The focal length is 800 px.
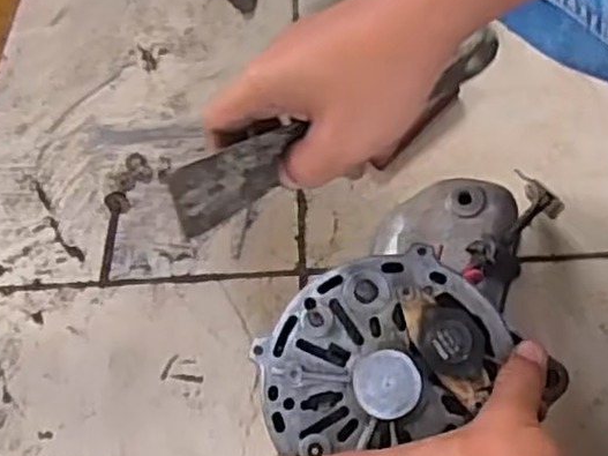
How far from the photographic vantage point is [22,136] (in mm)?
752

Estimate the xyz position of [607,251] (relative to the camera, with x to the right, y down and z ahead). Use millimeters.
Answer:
(258, 20, 656)

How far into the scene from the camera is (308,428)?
420 millimetres

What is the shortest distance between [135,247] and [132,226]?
0.065ft

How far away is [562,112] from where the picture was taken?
0.684 metres

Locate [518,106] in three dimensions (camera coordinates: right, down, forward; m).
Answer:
(0.189, -0.106, 0.686)

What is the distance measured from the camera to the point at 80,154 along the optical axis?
2.425 feet

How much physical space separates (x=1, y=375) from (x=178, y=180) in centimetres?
40.1

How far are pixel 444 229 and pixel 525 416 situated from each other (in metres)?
0.259

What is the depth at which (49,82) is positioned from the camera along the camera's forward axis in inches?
30.01

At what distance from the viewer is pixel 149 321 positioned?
0.689 m

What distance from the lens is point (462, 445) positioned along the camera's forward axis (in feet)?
1.159

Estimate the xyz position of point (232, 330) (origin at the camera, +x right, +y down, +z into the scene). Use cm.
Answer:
(-5.8, 8.7, 68.0)

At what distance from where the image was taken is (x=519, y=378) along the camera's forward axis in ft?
1.251

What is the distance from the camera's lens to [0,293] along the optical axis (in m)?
0.714
